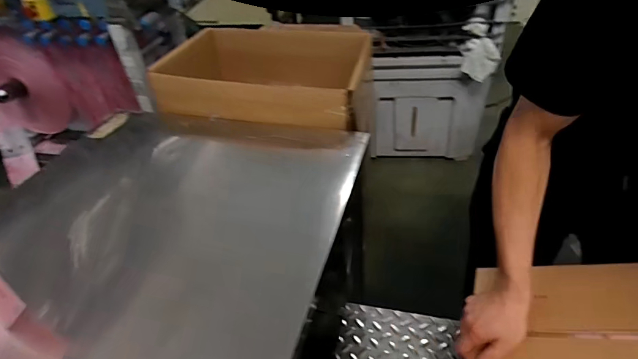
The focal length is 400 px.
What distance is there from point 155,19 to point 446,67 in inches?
47.59

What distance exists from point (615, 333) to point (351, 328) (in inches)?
20.50

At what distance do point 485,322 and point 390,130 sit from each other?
5.022 ft

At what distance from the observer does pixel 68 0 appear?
1527 millimetres

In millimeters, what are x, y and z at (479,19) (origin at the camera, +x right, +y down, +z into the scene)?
(652, -647, 1620)

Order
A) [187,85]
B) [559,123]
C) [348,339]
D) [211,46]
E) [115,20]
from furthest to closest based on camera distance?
1. [115,20]
2. [211,46]
3. [187,85]
4. [348,339]
5. [559,123]

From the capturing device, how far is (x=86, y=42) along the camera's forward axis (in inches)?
62.31

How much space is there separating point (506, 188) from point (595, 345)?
23.9 centimetres

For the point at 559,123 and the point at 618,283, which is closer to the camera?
the point at 559,123

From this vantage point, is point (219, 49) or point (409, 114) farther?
point (409, 114)

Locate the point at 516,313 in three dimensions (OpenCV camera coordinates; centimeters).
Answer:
(28.4, 19.2, 57.5)

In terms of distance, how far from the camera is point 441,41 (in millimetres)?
1711

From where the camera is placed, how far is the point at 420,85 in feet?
6.05

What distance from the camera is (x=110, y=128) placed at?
42.46 inches

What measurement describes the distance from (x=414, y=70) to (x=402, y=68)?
5.7 cm

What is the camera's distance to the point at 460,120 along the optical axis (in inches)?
76.25

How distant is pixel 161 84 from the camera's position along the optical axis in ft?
3.48

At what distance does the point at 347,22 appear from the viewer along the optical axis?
172.5 centimetres

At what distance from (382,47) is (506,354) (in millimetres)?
1450

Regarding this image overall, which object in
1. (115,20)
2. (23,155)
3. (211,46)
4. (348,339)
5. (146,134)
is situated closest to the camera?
(348,339)

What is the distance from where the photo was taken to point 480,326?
585 millimetres

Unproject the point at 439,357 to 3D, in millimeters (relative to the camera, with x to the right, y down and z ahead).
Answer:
(262, 385, 865)

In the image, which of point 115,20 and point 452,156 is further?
point 452,156
